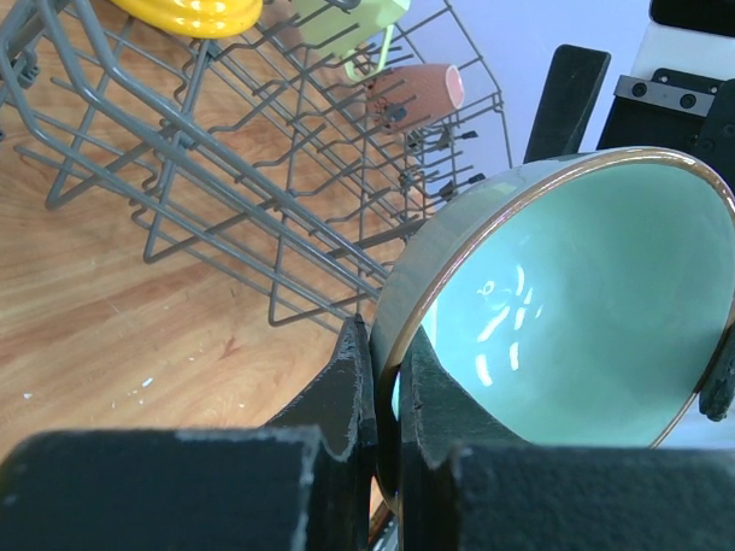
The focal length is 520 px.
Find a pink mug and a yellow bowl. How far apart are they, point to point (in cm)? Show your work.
Pink mug: pixel (417, 93), depth ≈ 60.1 cm
Yellow bowl: pixel (205, 5), depth ≈ 35.6 cm
Difference in the image plane ≈ 15.8 cm
Depth difference = 60.1 − 35.6 = 24.5 cm
Total distance = √(difference in the image plane² + depth difference²) = √(15.8² + 24.5²) = 29.2 cm
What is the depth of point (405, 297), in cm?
10.9
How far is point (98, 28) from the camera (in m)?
0.190
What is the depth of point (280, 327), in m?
0.454
